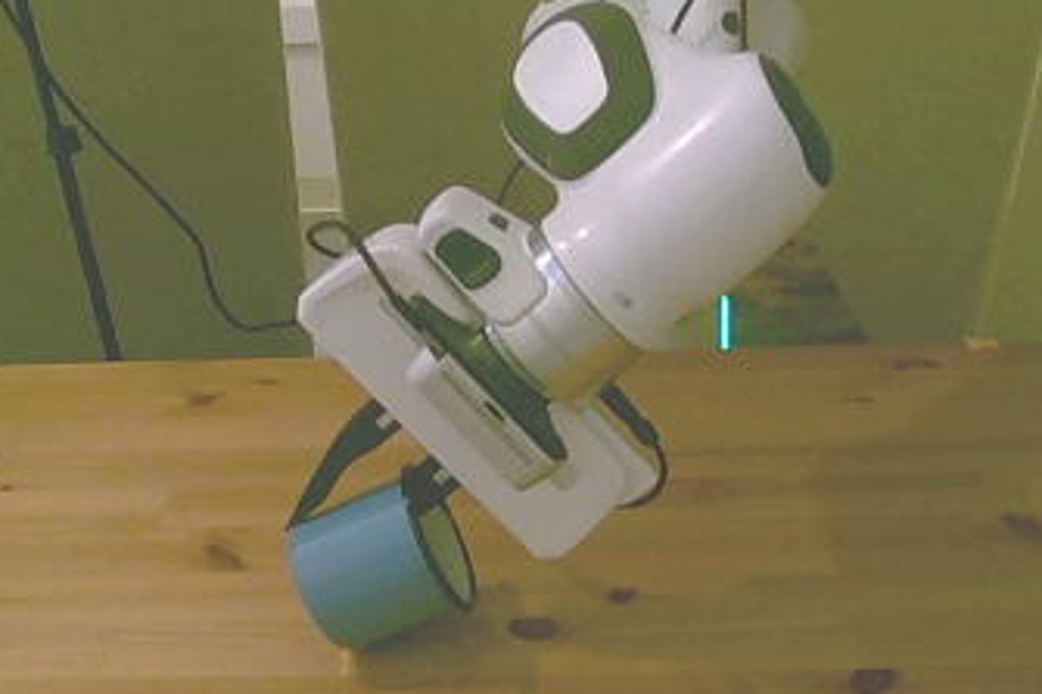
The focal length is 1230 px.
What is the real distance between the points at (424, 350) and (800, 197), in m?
0.198
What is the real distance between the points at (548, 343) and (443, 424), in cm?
8.2
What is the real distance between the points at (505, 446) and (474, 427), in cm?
1.9
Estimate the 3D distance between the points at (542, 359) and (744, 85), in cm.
15.6
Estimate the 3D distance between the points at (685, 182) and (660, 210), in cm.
1.7
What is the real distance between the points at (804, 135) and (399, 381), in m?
0.231
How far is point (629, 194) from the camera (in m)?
0.571
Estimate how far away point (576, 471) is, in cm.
64.8
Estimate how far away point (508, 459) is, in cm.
64.7
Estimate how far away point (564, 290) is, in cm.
58.5
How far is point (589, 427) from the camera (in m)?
0.636
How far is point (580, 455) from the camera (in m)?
0.642
